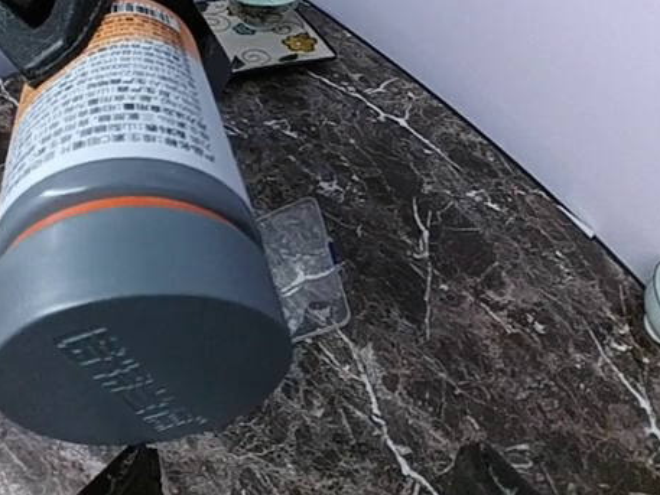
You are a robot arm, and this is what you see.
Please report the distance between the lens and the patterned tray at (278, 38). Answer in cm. The camera is 66.3 cm from the patterned tray at (278, 38).
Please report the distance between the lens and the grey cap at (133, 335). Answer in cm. The camera is 6.2 cm from the grey cap at (133, 335).
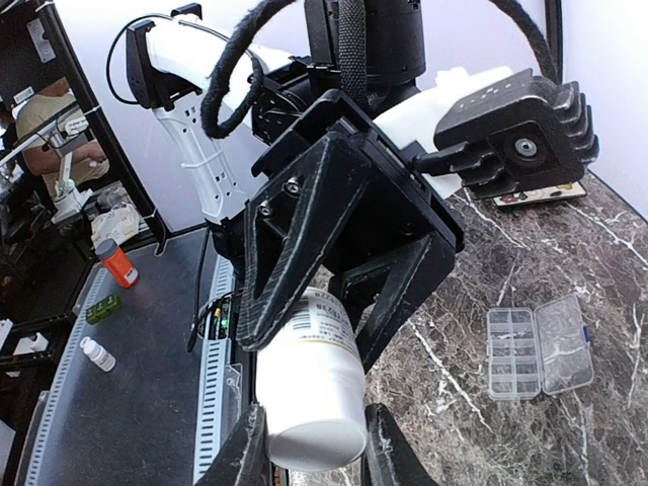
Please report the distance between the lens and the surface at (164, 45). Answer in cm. The camera is 29.6 cm from the surface at (164, 45).
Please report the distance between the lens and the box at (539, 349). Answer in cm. The camera is 36.9 cm from the box at (539, 349).
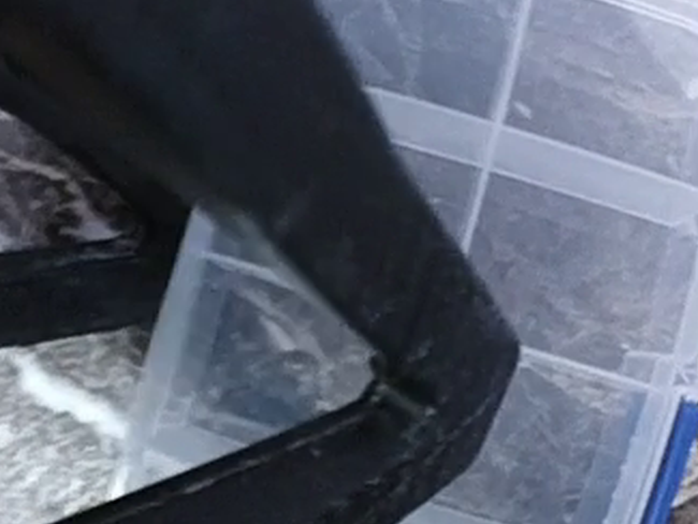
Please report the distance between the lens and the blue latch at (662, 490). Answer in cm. The camera is 8.0 cm from the blue latch at (662, 490).
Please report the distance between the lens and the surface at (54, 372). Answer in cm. The camera is 10.8 cm from the surface at (54, 372).
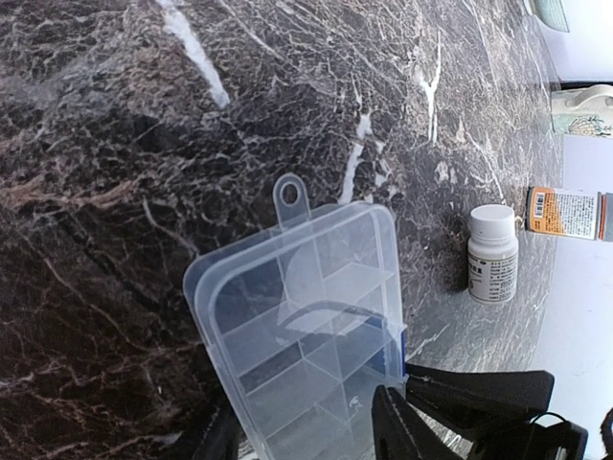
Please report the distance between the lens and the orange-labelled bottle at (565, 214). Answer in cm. The camera is 26.1 cm from the orange-labelled bottle at (565, 214).
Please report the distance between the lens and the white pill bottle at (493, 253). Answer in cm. The camera is 17.0 cm from the white pill bottle at (493, 253).
